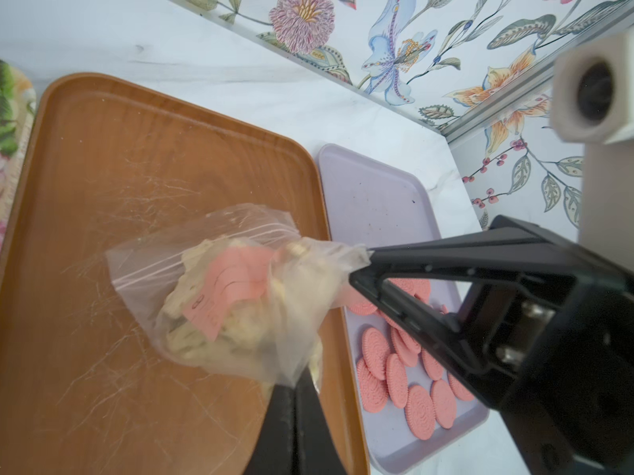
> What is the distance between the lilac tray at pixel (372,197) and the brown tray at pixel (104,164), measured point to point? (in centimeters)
28.3 cm
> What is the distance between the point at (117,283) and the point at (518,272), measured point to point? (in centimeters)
19.9 cm
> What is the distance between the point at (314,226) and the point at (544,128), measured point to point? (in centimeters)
56.7 cm
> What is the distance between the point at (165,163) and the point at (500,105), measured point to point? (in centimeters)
67.4 cm
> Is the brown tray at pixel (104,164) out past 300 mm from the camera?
no
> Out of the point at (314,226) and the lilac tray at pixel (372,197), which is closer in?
the point at (314,226)
